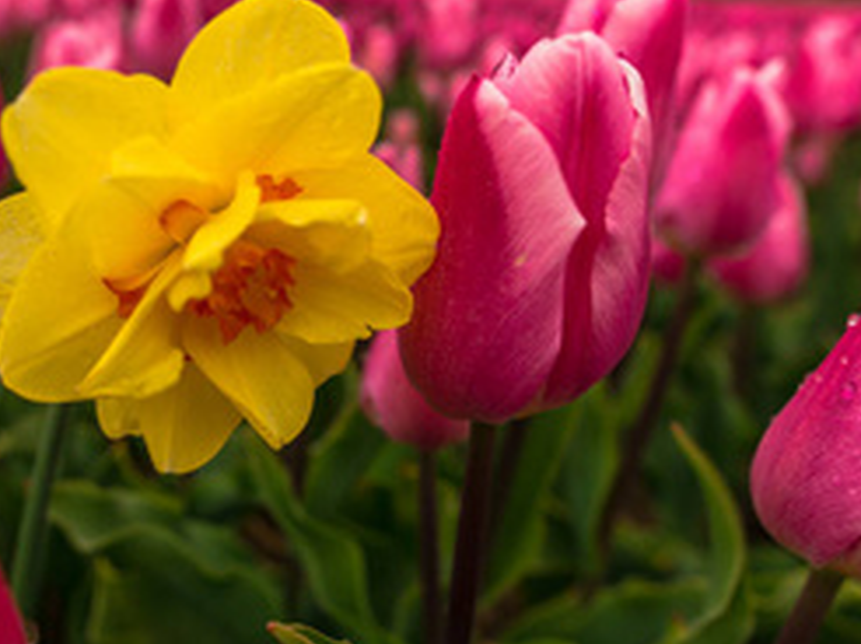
longest side of the tulip petal at x=491, y=264:
54 millimeters
the closed tulip bud at x=537, y=236 maximum length:
65 millimeters
the yellow daffodil at x=197, y=236 width, estimated:
74 millimeters
